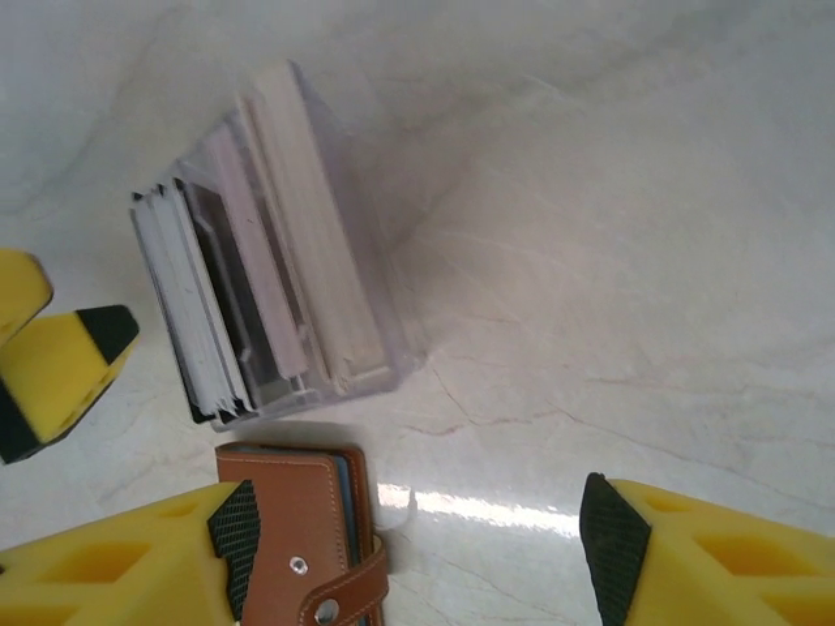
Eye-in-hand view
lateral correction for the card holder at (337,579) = 0.031 metres left
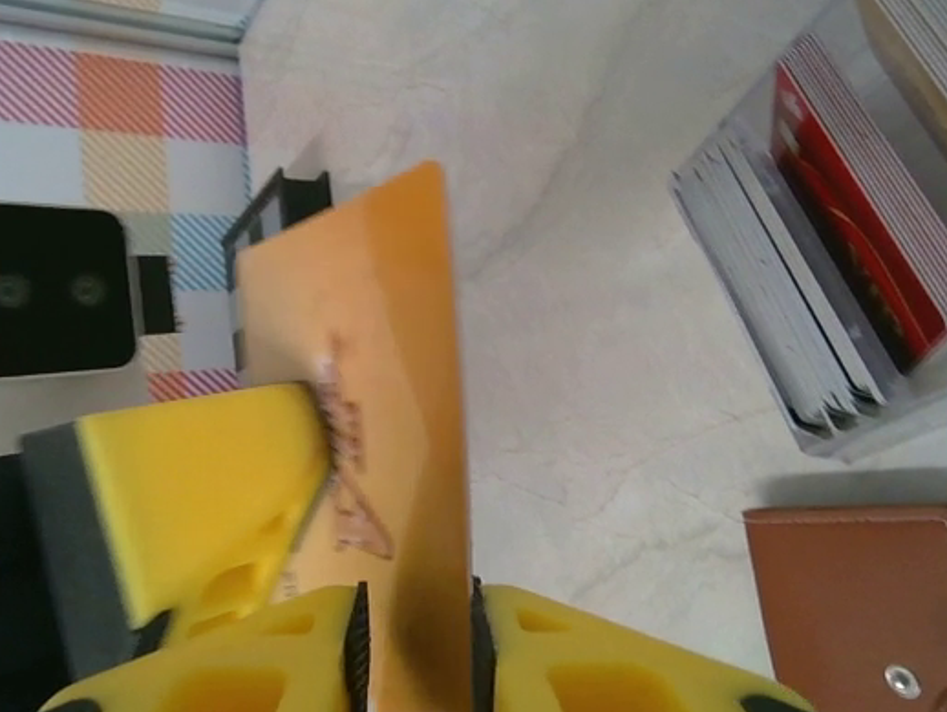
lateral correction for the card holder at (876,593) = 0.147 metres right
